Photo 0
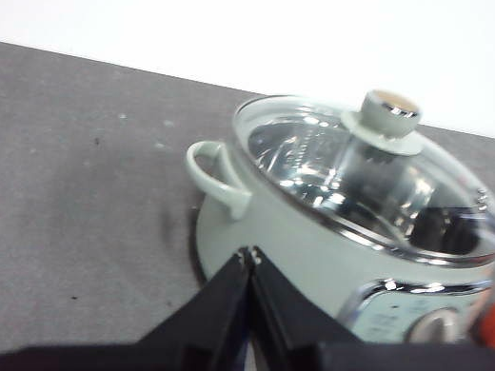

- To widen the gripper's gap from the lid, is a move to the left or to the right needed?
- Left.
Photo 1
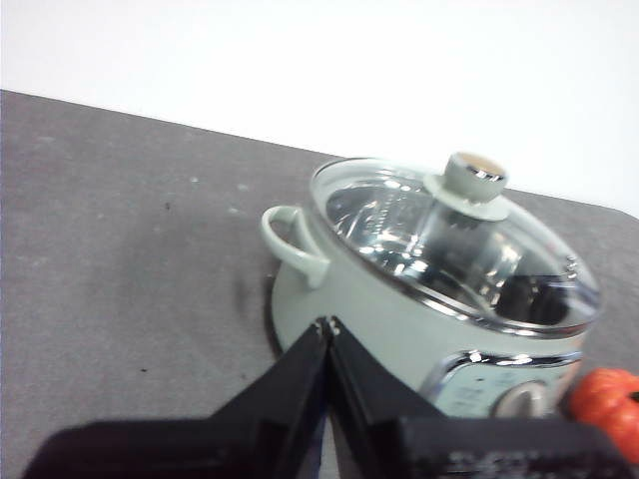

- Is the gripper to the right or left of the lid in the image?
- Left.
